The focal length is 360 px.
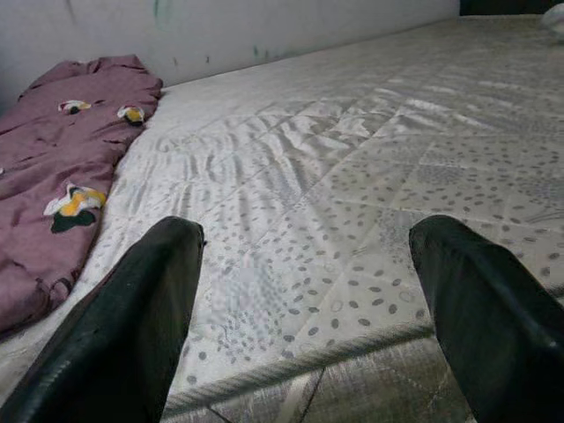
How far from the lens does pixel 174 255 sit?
7.9 cm

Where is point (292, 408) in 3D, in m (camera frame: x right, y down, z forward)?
(0.006, 0.123, 0.220)

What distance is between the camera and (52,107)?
1.032 metres

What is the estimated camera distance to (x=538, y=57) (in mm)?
714

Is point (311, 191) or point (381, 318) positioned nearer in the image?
point (381, 318)

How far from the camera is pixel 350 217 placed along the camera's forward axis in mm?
358

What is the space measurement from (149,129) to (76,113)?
32.3cm

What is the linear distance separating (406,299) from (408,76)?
0.659m

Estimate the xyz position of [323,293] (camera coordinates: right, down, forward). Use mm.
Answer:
(32, 66, 277)

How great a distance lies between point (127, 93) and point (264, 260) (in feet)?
3.155

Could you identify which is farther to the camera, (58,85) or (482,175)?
(58,85)

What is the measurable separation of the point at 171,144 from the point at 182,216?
313 mm

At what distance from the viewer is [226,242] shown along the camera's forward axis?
0.365 meters

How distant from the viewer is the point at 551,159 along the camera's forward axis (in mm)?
377

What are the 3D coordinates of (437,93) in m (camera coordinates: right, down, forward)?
(0.274, -0.203, 0.635)

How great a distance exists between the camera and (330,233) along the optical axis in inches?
13.37

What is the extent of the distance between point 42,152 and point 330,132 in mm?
577

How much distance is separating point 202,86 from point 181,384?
3.552 ft

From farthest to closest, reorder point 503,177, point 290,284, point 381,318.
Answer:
1. point 503,177
2. point 290,284
3. point 381,318

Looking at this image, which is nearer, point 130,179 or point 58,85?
point 130,179

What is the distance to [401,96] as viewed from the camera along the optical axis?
0.661 meters

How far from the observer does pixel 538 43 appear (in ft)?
2.680

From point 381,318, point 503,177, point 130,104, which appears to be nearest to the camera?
point 381,318
